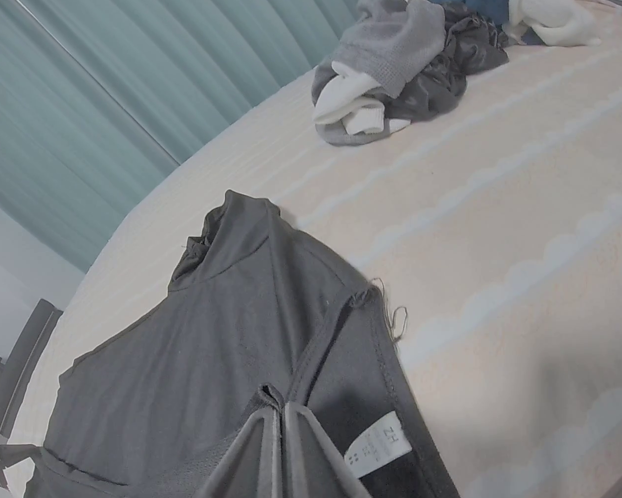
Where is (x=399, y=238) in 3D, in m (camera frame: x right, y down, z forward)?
(0.062, -0.008, 0.178)

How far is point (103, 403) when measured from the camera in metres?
0.213

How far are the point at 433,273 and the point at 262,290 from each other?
0.129m

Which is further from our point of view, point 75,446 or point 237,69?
point 237,69

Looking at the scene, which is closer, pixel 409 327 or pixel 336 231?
pixel 409 327

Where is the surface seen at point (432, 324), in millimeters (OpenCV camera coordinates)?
(65, 39, 128)

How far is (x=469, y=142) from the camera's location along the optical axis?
0.203m

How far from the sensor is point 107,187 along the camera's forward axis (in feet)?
4.781

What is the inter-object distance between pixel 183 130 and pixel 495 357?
165.6 centimetres

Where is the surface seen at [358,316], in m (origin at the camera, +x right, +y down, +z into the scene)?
(0.029, 0.040, 0.151)

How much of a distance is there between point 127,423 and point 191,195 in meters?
0.521

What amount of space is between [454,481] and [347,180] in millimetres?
246

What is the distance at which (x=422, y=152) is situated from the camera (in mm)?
228

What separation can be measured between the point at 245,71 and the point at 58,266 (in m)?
2.319

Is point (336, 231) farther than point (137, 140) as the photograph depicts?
No

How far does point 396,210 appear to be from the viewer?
0.197m

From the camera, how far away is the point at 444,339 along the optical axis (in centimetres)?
11.9

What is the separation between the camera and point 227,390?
0.155 meters

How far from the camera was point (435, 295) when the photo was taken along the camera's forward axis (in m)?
0.138

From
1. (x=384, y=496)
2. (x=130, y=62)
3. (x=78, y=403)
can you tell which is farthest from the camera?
(x=130, y=62)

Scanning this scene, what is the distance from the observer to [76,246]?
172.9cm

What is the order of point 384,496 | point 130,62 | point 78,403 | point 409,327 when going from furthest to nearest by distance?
1. point 130,62
2. point 78,403
3. point 409,327
4. point 384,496

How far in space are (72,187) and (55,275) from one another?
3.073 ft
